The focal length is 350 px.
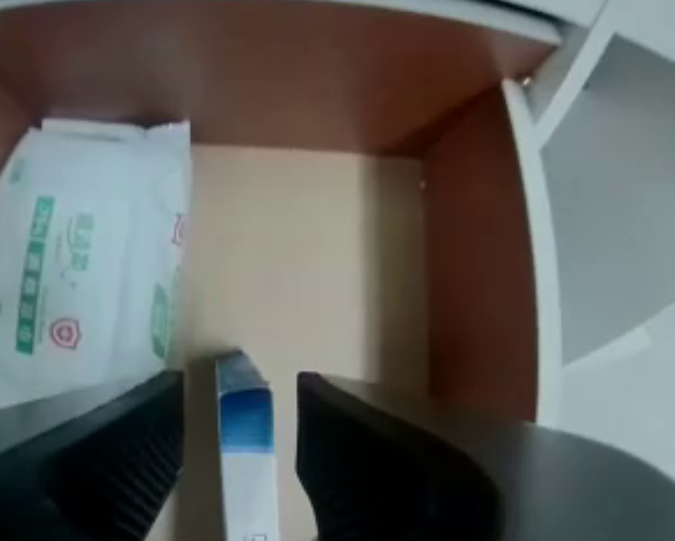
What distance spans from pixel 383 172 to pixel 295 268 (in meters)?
0.08

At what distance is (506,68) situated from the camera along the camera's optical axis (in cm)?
13.7

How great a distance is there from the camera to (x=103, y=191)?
5.47 inches

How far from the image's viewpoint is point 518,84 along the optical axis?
0.15 meters

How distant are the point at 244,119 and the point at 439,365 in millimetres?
182

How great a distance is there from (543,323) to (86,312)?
19.7 cm

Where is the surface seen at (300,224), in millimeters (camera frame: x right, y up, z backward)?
(-22, 27, -209)

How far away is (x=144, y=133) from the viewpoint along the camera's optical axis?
0.515 feet

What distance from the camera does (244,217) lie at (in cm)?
20.0

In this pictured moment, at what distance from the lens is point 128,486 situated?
71 mm

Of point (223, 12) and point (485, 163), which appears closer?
point (223, 12)

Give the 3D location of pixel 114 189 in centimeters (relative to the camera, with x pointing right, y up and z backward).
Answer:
(-10.5, 3.6, -14.1)

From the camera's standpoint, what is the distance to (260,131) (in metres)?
0.18

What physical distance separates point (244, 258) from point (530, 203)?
14.8 centimetres

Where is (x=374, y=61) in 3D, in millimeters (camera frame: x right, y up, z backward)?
(19, 85, -132)

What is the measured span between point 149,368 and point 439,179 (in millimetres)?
192

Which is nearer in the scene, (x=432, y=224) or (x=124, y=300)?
(x=124, y=300)

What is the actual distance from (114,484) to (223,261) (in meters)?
0.14

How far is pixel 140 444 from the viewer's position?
0.08 meters

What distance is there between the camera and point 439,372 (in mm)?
218

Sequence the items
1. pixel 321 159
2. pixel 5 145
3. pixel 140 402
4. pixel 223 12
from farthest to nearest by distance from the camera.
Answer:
1. pixel 321 159
2. pixel 5 145
3. pixel 223 12
4. pixel 140 402

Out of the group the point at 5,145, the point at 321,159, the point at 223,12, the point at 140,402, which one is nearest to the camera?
the point at 140,402

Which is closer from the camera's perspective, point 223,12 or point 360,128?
point 223,12
